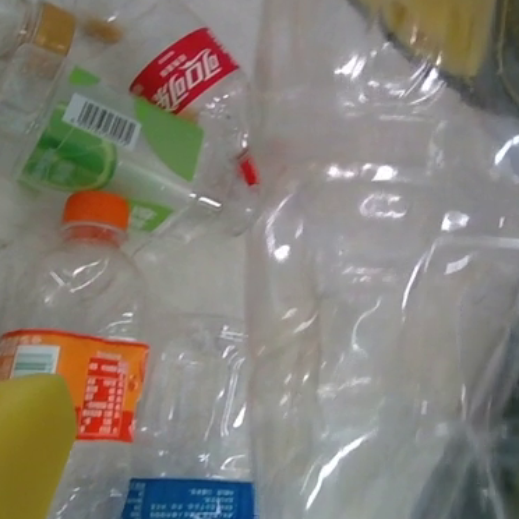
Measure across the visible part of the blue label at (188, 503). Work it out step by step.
True span ≈ 5.3 cm
Edges: (126, 503), (253, 503)
Span in pixels = 253 - 126 = 127 px
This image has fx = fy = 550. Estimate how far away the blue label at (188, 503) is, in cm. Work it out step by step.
Distance = focal length · true span / span in pixels = 550 · 5.3 / 127 = 23.0 cm
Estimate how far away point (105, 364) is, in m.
0.225
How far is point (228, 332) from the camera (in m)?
0.324
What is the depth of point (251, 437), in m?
0.306
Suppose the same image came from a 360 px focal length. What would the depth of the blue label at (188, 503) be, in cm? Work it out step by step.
Distance = focal length · true span / span in pixels = 360 · 5.3 / 127 = 15.0 cm
